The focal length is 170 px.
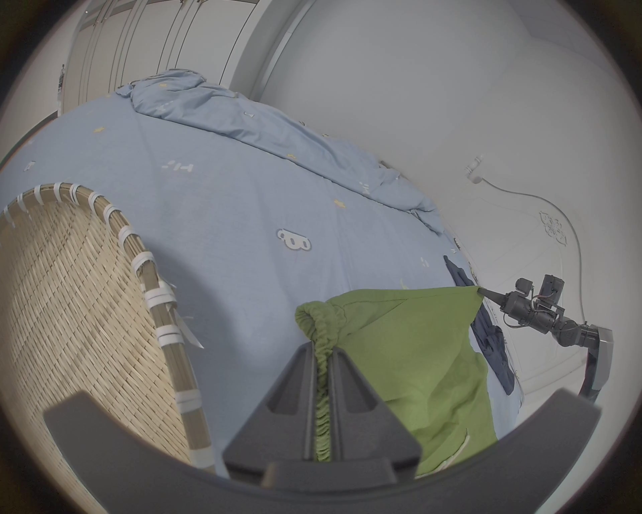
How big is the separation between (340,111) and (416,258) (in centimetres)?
128.9

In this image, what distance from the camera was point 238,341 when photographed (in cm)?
13.2

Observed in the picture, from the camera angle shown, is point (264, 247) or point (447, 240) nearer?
point (264, 247)

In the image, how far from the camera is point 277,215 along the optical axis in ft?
0.834

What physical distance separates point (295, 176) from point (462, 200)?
1.216m

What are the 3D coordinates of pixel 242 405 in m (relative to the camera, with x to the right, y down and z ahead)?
(-0.062, 0.116, 0.101)

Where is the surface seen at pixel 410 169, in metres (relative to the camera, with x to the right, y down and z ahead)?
(0.873, -0.859, 1.483)

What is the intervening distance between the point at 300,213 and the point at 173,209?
188 mm

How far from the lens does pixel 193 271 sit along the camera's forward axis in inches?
5.66

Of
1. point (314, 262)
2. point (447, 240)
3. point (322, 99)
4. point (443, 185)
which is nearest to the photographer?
point (314, 262)

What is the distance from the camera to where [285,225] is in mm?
249

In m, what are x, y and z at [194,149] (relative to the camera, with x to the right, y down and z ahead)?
(-0.240, -0.202, 0.246)

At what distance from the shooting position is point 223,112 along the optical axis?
33.1 centimetres

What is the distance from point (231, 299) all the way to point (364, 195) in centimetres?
47.9

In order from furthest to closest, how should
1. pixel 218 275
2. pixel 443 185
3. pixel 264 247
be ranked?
pixel 443 185, pixel 264 247, pixel 218 275

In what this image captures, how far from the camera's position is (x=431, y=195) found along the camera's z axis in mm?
1239

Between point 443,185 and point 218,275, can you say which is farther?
point 443,185

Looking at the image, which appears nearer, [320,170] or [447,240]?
[320,170]

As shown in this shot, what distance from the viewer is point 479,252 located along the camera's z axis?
81.3 centimetres

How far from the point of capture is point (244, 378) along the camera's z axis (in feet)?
0.379

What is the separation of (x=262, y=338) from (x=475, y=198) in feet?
4.509

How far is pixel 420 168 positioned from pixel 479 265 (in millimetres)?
1147

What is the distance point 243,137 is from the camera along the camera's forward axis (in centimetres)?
34.3
